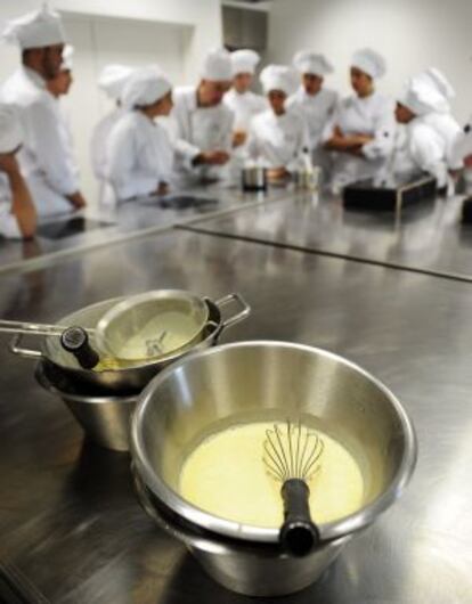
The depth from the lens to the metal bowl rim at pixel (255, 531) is 0.75 meters.
